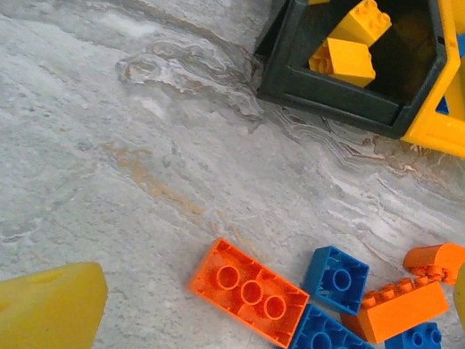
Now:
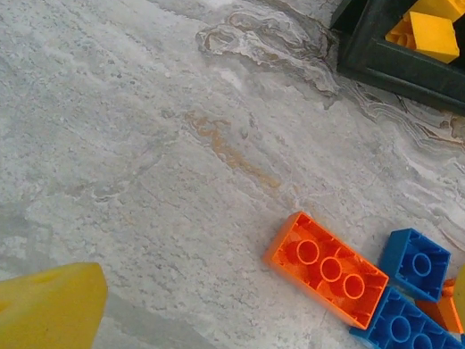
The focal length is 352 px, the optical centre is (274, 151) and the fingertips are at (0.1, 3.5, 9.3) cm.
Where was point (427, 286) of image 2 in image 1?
[346, 301]
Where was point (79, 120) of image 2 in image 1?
out of view
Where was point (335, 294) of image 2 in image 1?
[256, 317]
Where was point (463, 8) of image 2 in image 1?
[376, 34]
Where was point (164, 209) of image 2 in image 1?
[81, 244]
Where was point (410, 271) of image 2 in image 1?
[331, 287]
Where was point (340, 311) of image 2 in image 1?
[261, 332]
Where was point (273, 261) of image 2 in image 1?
[194, 289]
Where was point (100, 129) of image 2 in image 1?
[9, 166]
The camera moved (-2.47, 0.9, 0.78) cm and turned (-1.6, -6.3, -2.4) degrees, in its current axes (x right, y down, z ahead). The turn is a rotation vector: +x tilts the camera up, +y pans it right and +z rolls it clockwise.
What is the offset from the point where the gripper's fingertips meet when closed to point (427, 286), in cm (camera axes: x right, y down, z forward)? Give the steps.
In image 1: (346, 301)
Lens distortion: small
Corrected for the turn = (346, 301) rotated by (1.6, 6.3, 2.4) degrees = (380, 297)
Parallax in x = 380 - 427 = -47 px
Pixels from centre = 380 - 274 = 106 px
Depth = (focal length * move right - pixels from centre * move ahead) / parallax = (352 * (-2.47) - 106 * 0.78) / (-47) = (-869.44 - 82.68) / (-47) = -952.12 / (-47) = 20.3 cm
Right of the camera = (x - centre x) * depth / focal length = (427 - 274) * 20.3 / 352 = 8.8 cm
Down from the camera = (y - centre y) * depth / focal length = (286 - 151) * 20.3 / 352 = 7.8 cm
Offset = (right, down, depth) - fingertips = (8.8, 7.8, 20.3) - (0.1, 3.5, 9.3) = (8.7, 4.3, 11.0) cm
Between the fingers? no
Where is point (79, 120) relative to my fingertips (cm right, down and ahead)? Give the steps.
In image 1: out of view, so can't triangulate
Depth by eye ~ 19.2 cm
Right of the camera ~ -10.8 cm
Down from the camera ~ -1.7 cm
Offset = (right, down, depth) - fingertips = (-10.8, -1.7, 19.2) - (0.1, 3.5, 9.3) = (-10.9, -5.2, 9.9) cm
Between the fingers? no
